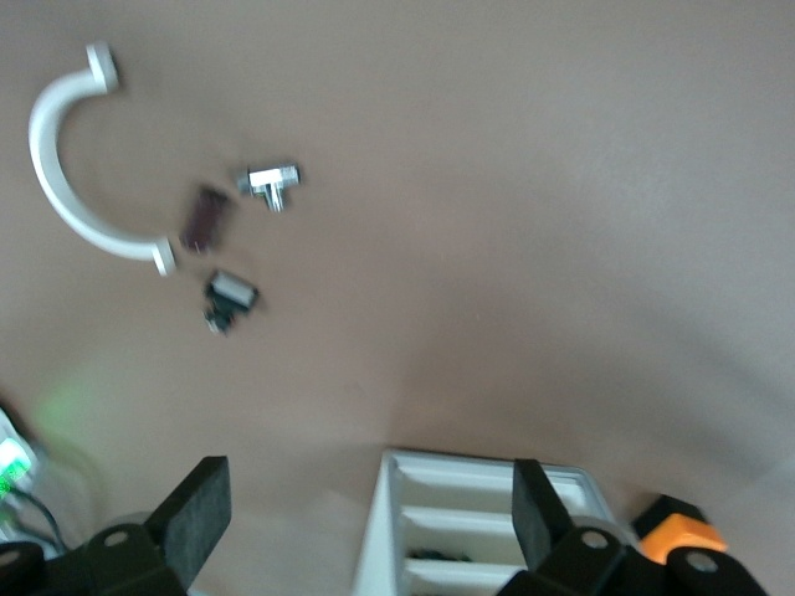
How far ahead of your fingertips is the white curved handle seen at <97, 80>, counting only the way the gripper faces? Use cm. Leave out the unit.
26.1
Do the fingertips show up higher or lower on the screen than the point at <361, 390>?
lower
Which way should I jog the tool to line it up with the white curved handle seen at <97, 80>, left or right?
left
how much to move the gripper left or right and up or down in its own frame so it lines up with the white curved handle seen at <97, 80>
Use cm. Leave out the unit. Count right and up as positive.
-24.8, 23.0
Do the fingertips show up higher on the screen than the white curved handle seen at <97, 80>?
no
